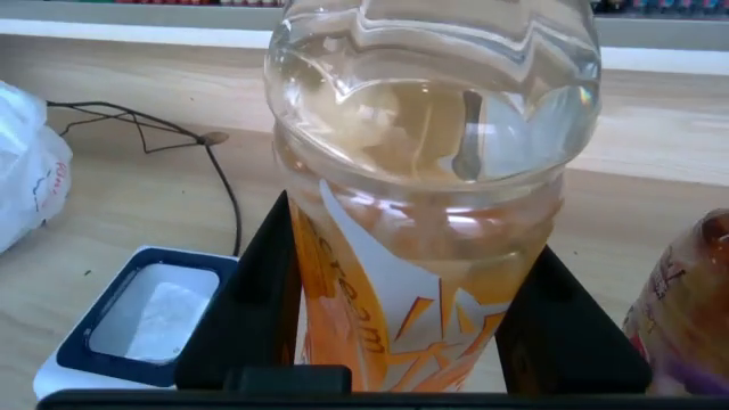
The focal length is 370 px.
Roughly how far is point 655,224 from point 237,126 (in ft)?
1.841

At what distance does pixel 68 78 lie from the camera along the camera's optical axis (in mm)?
621

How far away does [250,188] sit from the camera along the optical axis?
1.497 feet

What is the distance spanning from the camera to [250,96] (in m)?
0.549

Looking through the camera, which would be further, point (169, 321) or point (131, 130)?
point (131, 130)

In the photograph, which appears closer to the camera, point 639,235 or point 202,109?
point 639,235

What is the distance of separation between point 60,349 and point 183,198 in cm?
24.6

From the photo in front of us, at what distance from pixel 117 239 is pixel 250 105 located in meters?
0.268

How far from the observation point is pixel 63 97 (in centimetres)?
65.3

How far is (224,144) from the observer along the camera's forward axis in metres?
0.554

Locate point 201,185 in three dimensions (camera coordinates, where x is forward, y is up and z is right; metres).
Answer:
(0.464, 0.026, -0.203)

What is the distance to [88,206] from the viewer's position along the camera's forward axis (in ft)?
1.428

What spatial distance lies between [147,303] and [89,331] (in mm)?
34

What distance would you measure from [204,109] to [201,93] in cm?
2.6

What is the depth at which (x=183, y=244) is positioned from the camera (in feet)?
1.231

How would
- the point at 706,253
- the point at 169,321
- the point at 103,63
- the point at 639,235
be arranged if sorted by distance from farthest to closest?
the point at 103,63 > the point at 639,235 > the point at 169,321 > the point at 706,253

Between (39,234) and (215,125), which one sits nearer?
(39,234)

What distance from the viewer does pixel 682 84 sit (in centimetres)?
37.4

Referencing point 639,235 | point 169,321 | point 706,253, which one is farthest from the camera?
point 639,235

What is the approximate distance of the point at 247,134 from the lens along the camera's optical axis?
1.892 feet

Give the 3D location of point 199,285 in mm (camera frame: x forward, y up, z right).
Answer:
(248, -53, -109)

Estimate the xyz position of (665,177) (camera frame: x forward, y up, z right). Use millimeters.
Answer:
(438, 35, 359)

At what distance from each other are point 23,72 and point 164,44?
0.312m
